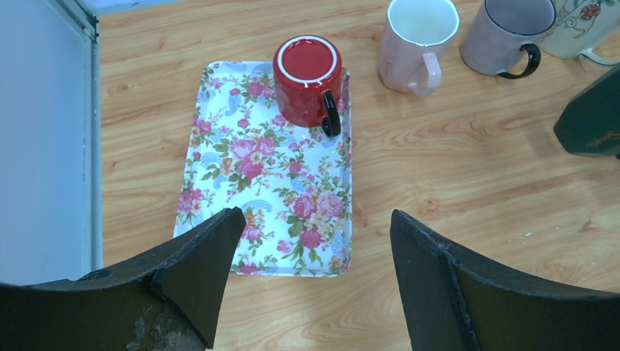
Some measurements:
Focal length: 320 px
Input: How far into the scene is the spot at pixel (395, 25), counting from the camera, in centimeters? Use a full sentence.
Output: Along the camera's viewing axis, the spot at pixel (395, 25) is 38.3 cm out.
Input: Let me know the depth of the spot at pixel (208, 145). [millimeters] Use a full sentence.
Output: Seen from the camera, the spot at pixel (208, 145) lies at a depth of 430 mm.
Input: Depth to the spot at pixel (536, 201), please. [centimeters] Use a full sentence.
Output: In this image, the depth of the spot at pixel (536, 201) is roughly 40.2 cm.
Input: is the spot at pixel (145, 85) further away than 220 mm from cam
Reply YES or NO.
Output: YES
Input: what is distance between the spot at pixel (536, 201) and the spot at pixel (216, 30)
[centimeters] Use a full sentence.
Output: The spot at pixel (536, 201) and the spot at pixel (216, 30) sit about 52.5 cm from each other.
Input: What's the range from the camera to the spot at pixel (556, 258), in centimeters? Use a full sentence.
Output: Along the camera's viewing axis, the spot at pixel (556, 258) is 37.8 cm out.
